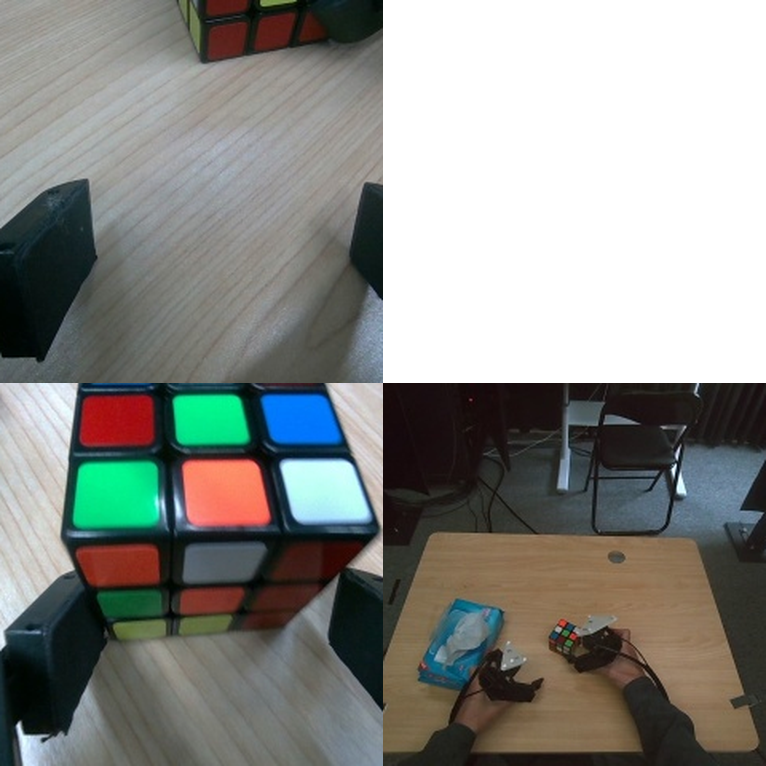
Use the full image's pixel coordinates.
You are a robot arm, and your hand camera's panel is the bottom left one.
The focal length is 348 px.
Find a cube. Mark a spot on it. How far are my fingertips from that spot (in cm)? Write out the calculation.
Where the fingertips would meet: pixel (209, 600), depth ≈ 11.2 cm
Cube: pixel (207, 495), depth ≈ 5.6 cm
Ahead = object depth - fingertip depth = 5.6 - 11.2 = -5.6 cm
Right of the fingertips ≈ -0.5 cm
Down from the fingertips ≈ -2.1 cm
Distance = √(ahead² + right² + down²) = √((-5.6)² + (-0.5)² + (-2.1)²) = 6.0 cm
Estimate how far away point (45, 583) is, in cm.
11.3
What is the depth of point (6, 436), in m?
0.141
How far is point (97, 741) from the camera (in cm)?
9.3
